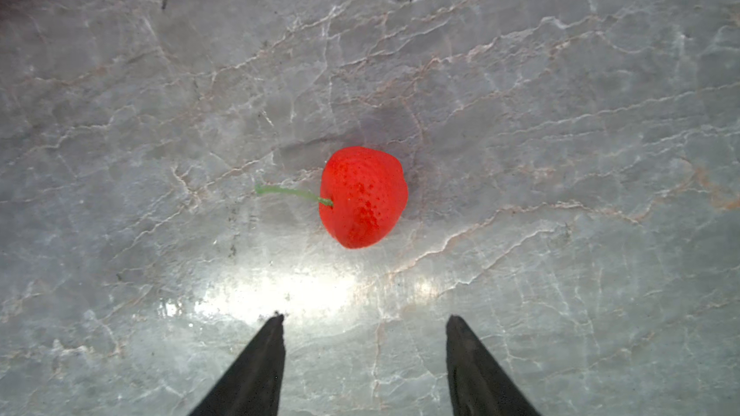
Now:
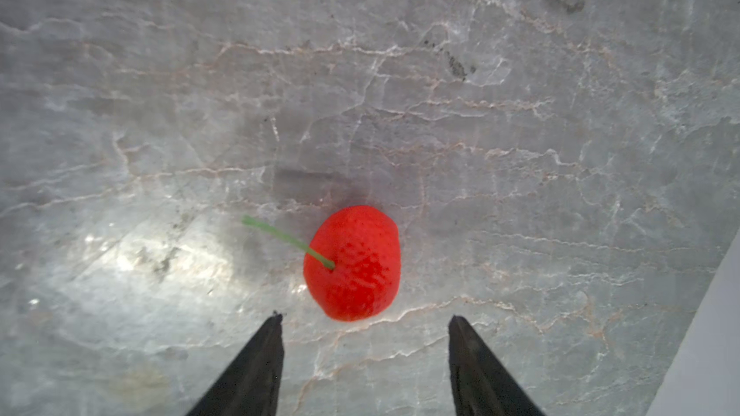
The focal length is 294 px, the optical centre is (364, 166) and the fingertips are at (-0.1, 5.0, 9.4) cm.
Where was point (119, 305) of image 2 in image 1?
[217, 288]
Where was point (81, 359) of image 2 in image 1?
[207, 333]
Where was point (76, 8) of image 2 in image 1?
[126, 97]
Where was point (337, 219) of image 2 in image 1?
[328, 166]
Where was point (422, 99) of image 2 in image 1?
[378, 38]
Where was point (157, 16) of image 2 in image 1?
[167, 78]
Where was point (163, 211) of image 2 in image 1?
[218, 210]
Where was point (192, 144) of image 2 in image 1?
[218, 155]
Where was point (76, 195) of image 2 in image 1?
[166, 217]
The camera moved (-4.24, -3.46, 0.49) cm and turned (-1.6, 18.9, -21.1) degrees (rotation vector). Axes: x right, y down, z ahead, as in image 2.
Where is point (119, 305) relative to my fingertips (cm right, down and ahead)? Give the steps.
In image 1: (217, 288)
Lens distortion: small
Without the rotation = (217, 288) rotated by (1.6, -18.9, 21.1) degrees = (21, 214)
Shift in x = 21 - 119 = -98 px
Pixels from centre = 21 - 364 = -343 px
Depth = (focal length · move right - pixels from centre · move ahead) / shift = (294 · (-4.24) - (-343) · 0.49) / (-98) = (-1246.56 - (-168.07)) / (-98) = -1078.49 / (-98) = 11.0 cm
Right of the camera ≈ -9.2 cm
Down from the camera ≈ 4.9 cm
From the fingertips = (right, down, depth) - fingertips = (-9.2, 4.9, 11.0) - (-0.1, 5.0, 9.4) = (-9.1, -0.1, 1.6) cm
If I closed now, would that point be between the fingertips? no
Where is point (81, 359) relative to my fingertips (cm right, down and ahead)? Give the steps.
In image 1: (207, 333)
Lens distortion: small
Without the rotation = (207, 333) rotated by (1.6, -18.9, 21.1) degrees = (-19, 266)
Shift in x = -19 - 81 = -100 px
Pixels from centre = -19 - 364 = -383 px
Depth = (focal length · move right - pixels from centre · move ahead) / shift = (294 · (-4.24) - (-383) · 0.49) / (-100) = (-1246.56 - (-187.67)) / (-100) = -1058.89 / (-100) = 10.6 cm
Right of the camera ≈ -10.3 cm
Down from the camera ≈ 6.6 cm
From the fingertips = (right, down, depth) - fingertips = (-10.3, 6.6, 10.6) - (-0.1, 5.0, 9.4) = (-10.2, 1.6, 1.2) cm
If I closed now, would that point be between the fingertips? no
